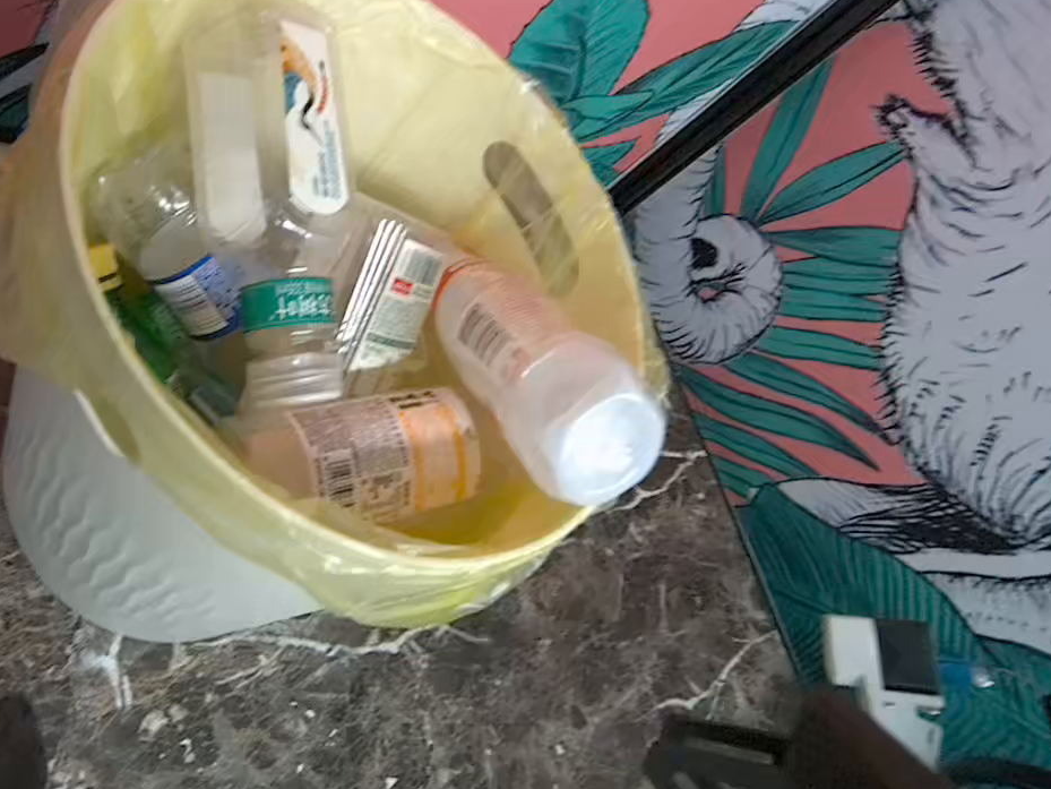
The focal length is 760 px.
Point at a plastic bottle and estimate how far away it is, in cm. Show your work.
Location: (534, 370)
Edge pixels: (491, 414), (594, 337)
Span in pixels = √((594 - 491)² + (414 - 337)²) = 129 px
Actual span ≈ 5.0 cm
Depth = focal length · actual span / span in pixels = 760 · 5.0 / 129 = 29.5 cm
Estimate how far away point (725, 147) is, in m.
0.89
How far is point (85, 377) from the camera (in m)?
0.24
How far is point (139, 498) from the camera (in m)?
0.27
